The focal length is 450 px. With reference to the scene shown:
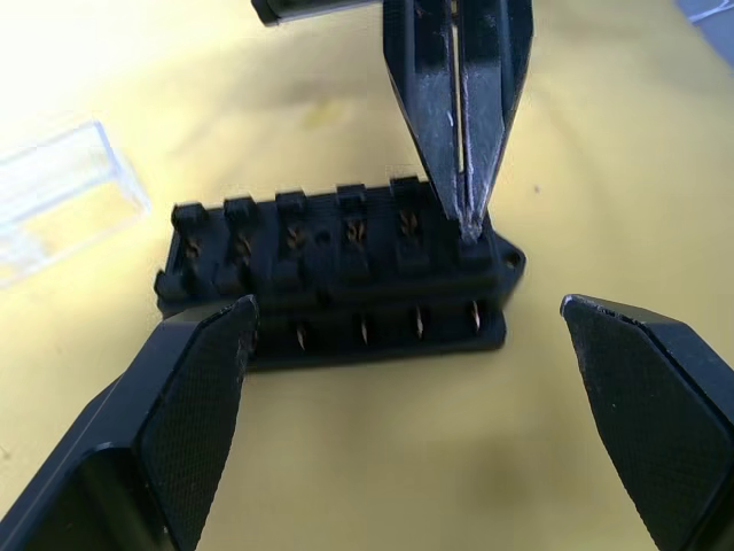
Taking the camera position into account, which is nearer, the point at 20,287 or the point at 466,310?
the point at 466,310

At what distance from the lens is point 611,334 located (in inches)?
3.17

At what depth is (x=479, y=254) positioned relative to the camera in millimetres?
99

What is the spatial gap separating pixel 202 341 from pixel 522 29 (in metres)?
0.092

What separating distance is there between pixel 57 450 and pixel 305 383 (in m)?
0.069

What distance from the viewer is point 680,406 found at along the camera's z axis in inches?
2.51

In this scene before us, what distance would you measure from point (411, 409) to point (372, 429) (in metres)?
0.011

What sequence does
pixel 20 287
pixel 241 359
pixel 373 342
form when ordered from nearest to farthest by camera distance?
pixel 241 359 → pixel 373 342 → pixel 20 287

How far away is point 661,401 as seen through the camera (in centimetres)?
6.8

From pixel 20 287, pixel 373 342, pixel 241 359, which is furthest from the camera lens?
pixel 20 287

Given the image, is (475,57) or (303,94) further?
(303,94)

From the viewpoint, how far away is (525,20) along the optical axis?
3.86 inches

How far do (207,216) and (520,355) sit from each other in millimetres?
91

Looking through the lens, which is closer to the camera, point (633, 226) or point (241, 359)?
point (241, 359)

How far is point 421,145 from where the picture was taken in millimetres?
103

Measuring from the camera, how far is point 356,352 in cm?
11.6

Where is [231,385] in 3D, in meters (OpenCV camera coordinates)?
(-0.025, 0.020, 0.084)

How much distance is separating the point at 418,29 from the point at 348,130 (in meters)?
0.077

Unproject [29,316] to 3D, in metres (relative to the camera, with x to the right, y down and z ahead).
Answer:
(-0.111, 0.013, 0.145)

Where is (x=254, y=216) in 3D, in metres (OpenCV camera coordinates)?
(-0.030, -0.016, 0.121)

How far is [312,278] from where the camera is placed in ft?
0.358

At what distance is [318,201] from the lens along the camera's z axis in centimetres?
12.2

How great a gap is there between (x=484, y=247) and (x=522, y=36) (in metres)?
0.047
